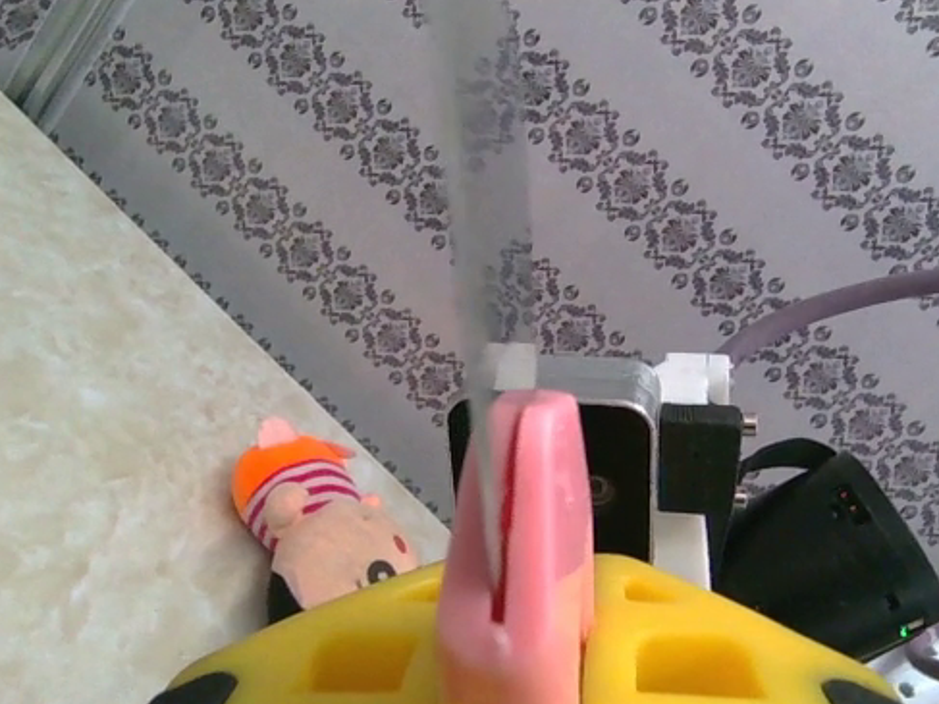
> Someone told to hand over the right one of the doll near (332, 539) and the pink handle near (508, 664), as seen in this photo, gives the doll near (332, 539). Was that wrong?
yes
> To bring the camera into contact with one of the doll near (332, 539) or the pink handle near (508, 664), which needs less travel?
the pink handle
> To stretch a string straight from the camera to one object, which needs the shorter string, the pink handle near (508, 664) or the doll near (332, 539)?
the pink handle
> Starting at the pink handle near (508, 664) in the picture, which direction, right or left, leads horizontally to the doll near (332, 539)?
left
